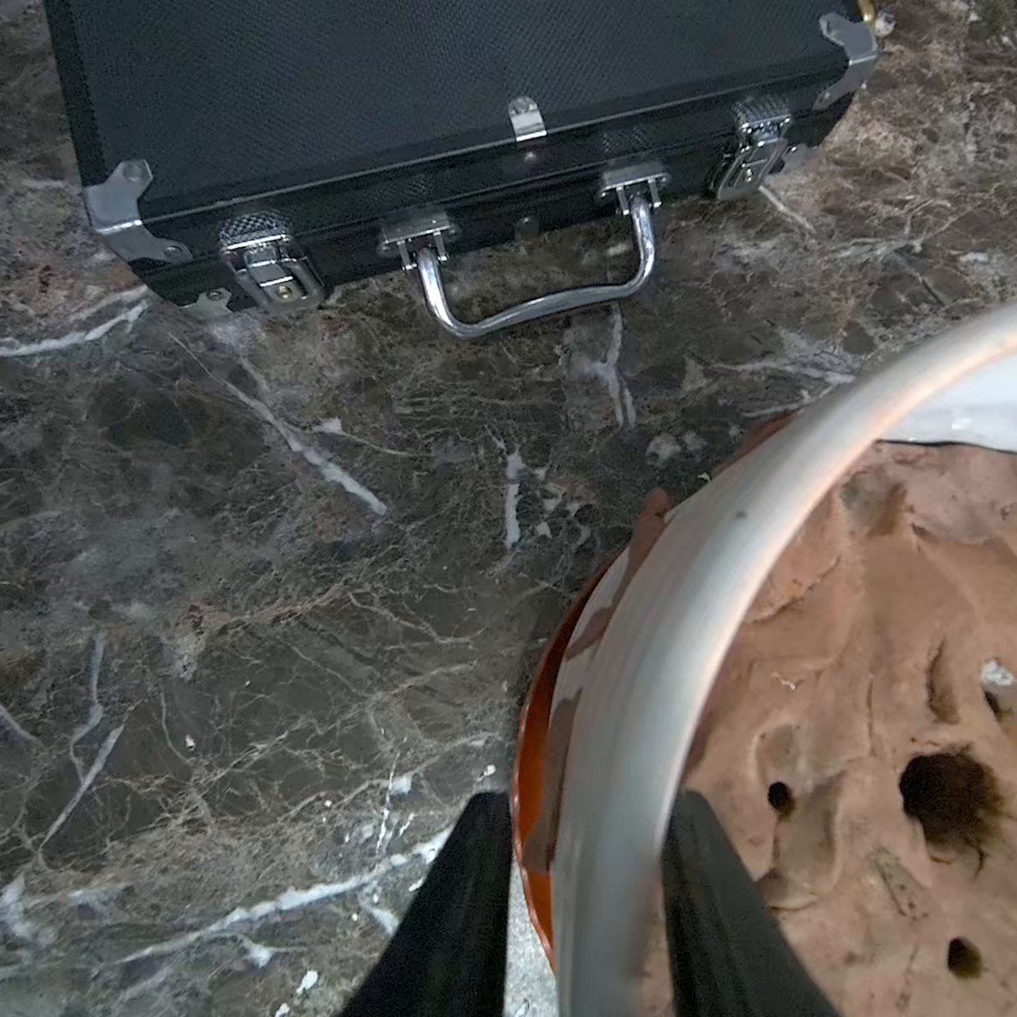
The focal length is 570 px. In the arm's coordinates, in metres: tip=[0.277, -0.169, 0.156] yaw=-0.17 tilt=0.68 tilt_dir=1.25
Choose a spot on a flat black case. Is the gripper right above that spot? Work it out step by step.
Flat black case: pixel (444, 106)
Spot straight below the gripper: (585, 816)
Offset right in the image ≈ -0.041 m
Offset up in the image ≈ 0.198 m
Image right, in the arm's axes = (cos(yaw), sin(yaw)) = (cos(-0.17), sin(-0.17)) = (0.986, -0.169)
Image up, in the arm's axes = (-sin(yaw), cos(yaw)) = (0.169, 0.986)
Move = offset right × image right + offset up × image up = -0.041 × (0.986, -0.169) + 0.198 × (0.169, 0.986) = (-0.007, 0.202) m
New position = tip + move = (0.277, -0.169) + (-0.007, 0.202) = (0.270, 0.033) m
Distance to move = √((-0.007)² + 0.202²) = 0.202 m
Lined up (within 0.02 m)? 0.202 ≥ 0.02, so no
